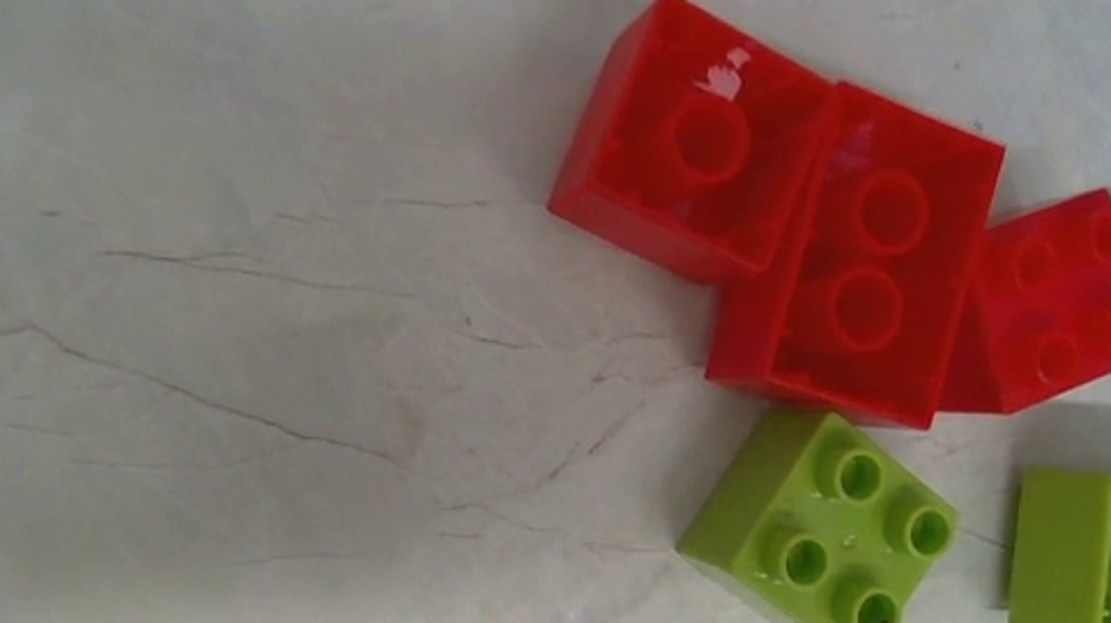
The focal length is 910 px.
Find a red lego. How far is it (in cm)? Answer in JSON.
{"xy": [695, 141], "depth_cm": 13.6}
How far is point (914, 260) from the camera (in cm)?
14.6
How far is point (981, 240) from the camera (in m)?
0.14
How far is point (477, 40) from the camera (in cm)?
14.8
